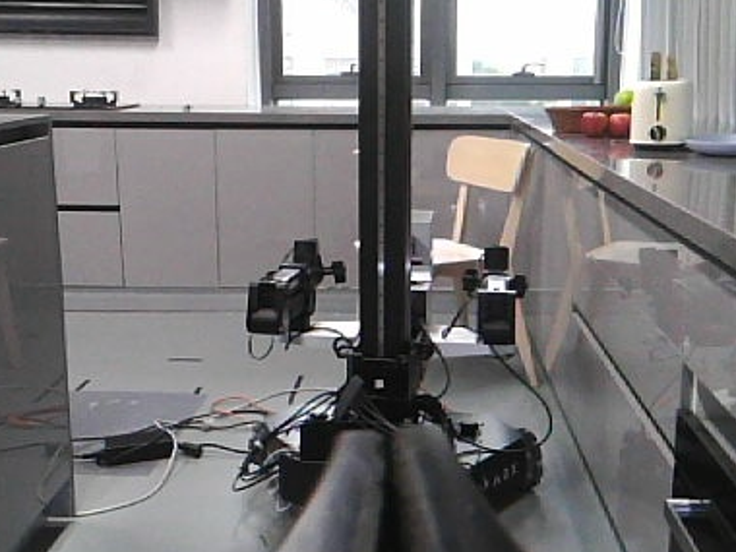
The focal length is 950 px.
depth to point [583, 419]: 2.32 metres
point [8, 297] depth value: 1.90 metres
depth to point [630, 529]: 1.85 metres
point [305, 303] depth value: 2.42 metres
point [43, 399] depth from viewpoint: 2.10 metres
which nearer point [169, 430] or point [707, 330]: point [707, 330]
